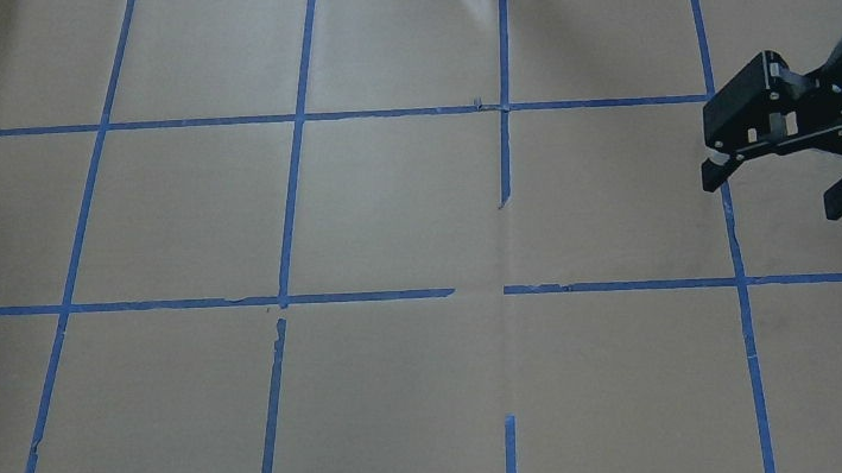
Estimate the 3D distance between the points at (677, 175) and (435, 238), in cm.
28.1
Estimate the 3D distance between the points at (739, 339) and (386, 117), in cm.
47.8
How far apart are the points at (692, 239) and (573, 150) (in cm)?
17.2
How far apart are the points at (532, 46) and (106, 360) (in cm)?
60.9
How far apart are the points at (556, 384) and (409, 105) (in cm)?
39.0
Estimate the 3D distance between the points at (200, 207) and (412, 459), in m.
0.390
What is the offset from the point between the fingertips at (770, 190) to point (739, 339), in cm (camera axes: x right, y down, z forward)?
7.0, 11.1, 30.0
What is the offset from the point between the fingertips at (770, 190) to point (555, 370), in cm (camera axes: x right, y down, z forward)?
-11.8, 14.2, 29.4
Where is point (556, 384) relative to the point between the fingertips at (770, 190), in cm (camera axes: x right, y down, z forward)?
-11.8, 15.6, 28.9
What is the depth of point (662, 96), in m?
0.979
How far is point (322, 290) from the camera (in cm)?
89.8
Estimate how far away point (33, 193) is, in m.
0.970
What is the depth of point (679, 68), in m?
0.989
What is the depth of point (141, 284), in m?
0.911
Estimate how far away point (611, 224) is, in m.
0.910
